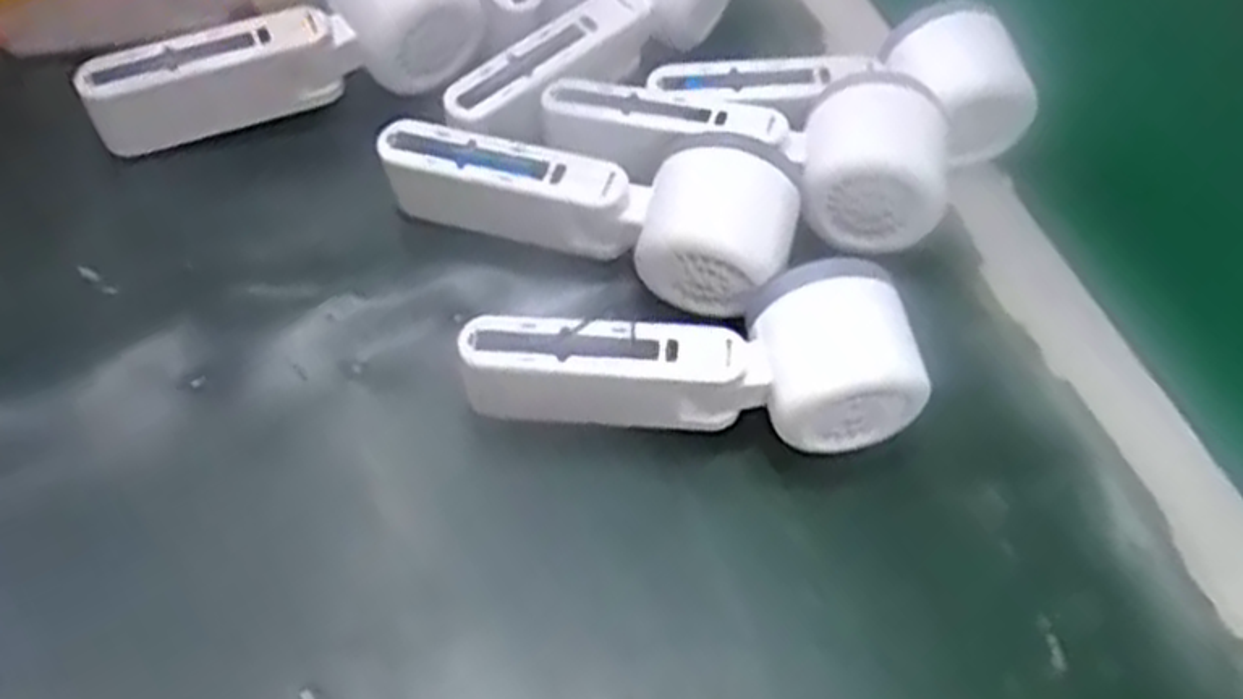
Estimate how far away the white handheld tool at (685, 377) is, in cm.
43.1
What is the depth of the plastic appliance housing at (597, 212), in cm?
46.0
